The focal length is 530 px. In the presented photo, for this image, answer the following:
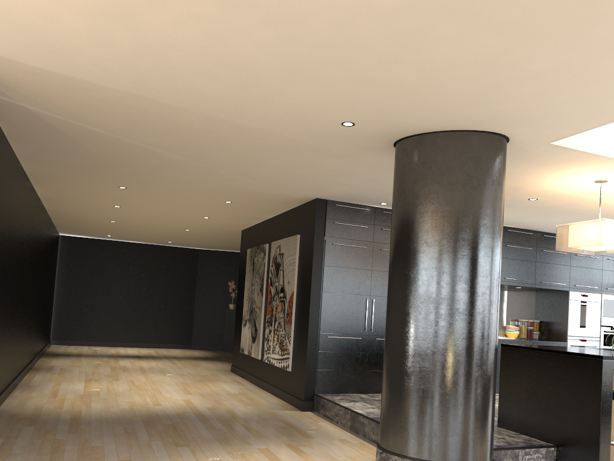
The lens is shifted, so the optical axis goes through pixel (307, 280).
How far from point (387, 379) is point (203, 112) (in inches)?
99.7

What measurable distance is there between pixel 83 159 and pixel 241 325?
4.77m

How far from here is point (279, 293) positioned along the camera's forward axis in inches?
308

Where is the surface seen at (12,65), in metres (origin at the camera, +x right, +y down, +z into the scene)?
(-1.89, -1.39, 3.41)

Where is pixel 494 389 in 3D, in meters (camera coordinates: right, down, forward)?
(1.44, 0.83, 4.06)

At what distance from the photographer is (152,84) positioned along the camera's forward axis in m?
3.57

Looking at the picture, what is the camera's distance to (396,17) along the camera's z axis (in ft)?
8.42

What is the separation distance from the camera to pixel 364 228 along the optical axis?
7073mm

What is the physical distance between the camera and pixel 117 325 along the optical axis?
44.7ft

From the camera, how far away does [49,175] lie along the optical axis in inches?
258

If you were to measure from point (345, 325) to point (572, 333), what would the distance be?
4.03 m

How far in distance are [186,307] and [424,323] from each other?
11059 millimetres

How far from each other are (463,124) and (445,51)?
1.14m

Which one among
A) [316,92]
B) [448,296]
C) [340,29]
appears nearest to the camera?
[340,29]

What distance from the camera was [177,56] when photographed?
3133mm

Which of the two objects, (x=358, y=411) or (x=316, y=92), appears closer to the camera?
(x=316, y=92)

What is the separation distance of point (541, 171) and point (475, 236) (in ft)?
5.13

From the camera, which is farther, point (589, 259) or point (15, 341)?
point (589, 259)

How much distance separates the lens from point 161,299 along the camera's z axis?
14057 mm

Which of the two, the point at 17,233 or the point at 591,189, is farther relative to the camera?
the point at 17,233

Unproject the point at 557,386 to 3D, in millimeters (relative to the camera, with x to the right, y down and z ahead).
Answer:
(2255, 950, 4768)

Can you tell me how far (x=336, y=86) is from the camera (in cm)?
341

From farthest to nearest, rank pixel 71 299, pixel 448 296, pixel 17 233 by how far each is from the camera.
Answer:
pixel 71 299 > pixel 17 233 > pixel 448 296
